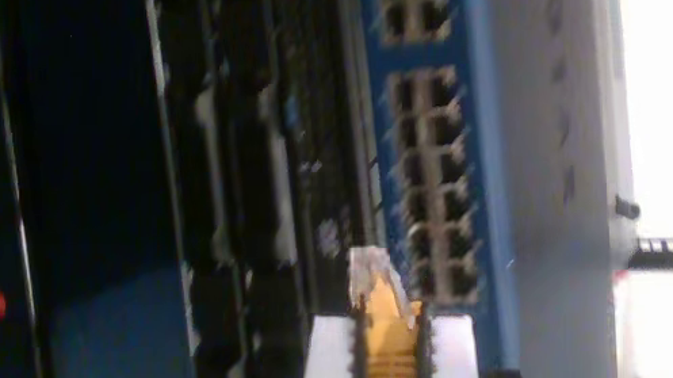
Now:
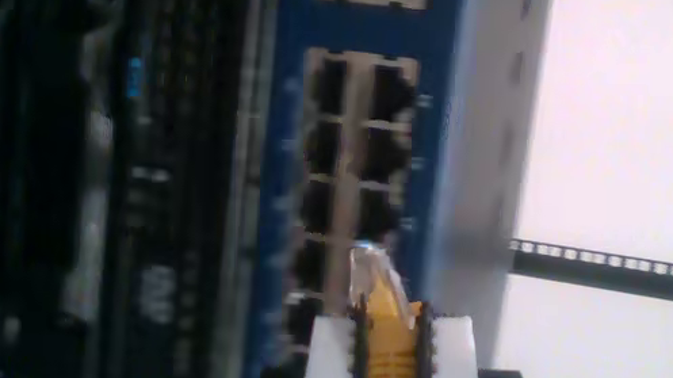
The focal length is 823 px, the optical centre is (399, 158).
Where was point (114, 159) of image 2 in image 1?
[288, 162]
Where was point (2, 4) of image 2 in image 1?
[212, 86]
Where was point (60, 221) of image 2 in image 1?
[264, 206]
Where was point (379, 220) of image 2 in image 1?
[450, 169]
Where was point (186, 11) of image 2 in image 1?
[313, 66]
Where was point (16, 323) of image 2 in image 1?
[248, 275]
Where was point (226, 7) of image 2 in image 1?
[336, 58]
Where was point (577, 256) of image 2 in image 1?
out of view
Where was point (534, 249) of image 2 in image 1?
out of view
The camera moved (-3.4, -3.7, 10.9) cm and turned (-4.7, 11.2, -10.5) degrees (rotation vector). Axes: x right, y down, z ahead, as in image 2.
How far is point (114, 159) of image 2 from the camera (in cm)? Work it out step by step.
Same point in image 1: (288, 162)
Lens distortion: small
Without the rotation = (288, 162) rotated by (4.7, -11.2, 10.5) degrees = (125, 56)
Disparity in y = 56 - 159 = -103 px
Pixels from centre = 56 - 158 = -102 px
Depth = (focal length * move down - pixels from centre * move ahead) / disparity = (823 * (-3.7) - (-102) * 10.9) / (-103) = (-3045.1 - (-1111.8)) / (-103) = -1933.3 / (-103) = 18.8 cm
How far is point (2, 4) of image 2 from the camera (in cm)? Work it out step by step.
Same point in image 1: (212, 86)
Lens distortion: small
Without the rotation = (212, 86) rotated by (4.7, -11.2, 10.5) degrees = (54, -41)
Disparity in x = 54 - 2 = 52 px
Pixels from centre = 54 - 399 = -345 px
Depth = (focal length * move right - pixels from centre * move ahead) / disparity = (823 * (-3.4) - (-345) * 10.9) / 52 = (-2798.2 - (-3760.5)) / 52 = 962.3 / 52 = 18.5 cm
